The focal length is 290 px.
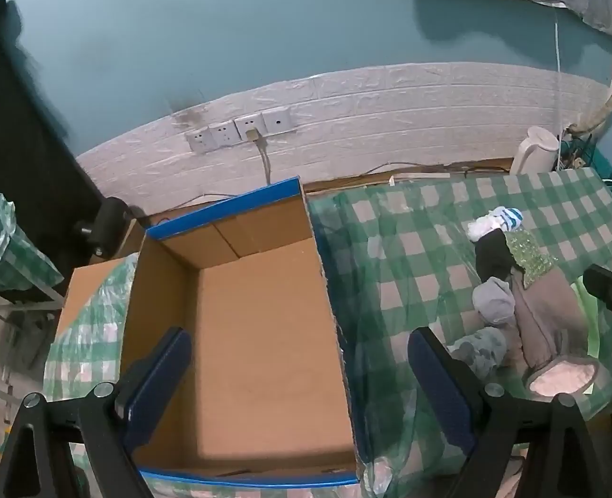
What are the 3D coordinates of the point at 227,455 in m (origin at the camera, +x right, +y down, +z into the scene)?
(-0.087, 0.234, 0.260)

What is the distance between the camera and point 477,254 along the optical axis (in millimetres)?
322

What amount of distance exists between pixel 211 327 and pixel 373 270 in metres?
0.23

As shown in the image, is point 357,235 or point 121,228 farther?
point 121,228

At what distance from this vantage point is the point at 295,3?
0.50m

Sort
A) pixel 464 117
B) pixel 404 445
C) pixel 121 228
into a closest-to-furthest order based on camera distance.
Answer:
pixel 404 445, pixel 464 117, pixel 121 228

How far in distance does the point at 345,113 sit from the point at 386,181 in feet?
0.95

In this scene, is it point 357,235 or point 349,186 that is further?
point 349,186

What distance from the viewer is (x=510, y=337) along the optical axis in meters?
0.26

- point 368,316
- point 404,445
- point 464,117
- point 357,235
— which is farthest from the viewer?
point 464,117

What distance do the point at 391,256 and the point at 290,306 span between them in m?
0.15

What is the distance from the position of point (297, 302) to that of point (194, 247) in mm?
164

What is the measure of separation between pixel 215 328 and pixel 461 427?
1.141 ft

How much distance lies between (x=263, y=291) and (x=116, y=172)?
884mm

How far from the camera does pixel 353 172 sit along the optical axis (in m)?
0.95

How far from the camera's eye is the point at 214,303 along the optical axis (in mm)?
388

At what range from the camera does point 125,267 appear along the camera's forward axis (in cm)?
44.5

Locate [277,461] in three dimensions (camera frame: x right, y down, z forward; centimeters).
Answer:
(-2.9, 22.7, 24.8)

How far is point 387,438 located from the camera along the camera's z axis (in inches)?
9.28

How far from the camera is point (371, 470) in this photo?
218 millimetres

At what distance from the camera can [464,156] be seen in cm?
87.8

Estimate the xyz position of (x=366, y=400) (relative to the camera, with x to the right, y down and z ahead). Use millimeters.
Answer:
(63, 154, 264)

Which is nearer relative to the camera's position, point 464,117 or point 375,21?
point 375,21
